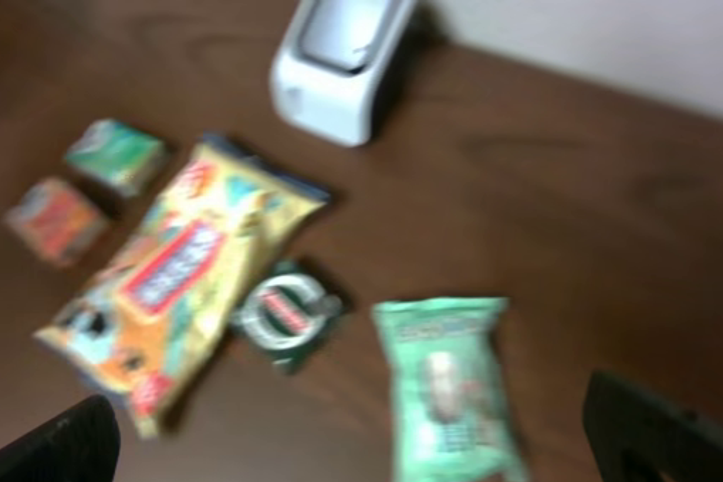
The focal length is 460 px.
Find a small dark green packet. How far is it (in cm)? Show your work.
Position in the image: (287, 313)
Endpoints: (259, 346), (319, 282)
Size in pixels = √((319 - 259)² + (346 - 282)²) = 88 px
True size ≈ 6.3 cm
Distance from the camera = focal length · true size / size in pixels = 460 · 6.3 / 88 = 32.9 cm
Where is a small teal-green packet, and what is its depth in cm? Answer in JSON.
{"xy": [455, 448], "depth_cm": 27.7}
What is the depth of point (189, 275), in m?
0.35
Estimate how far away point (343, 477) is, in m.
0.31
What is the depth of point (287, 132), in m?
0.43
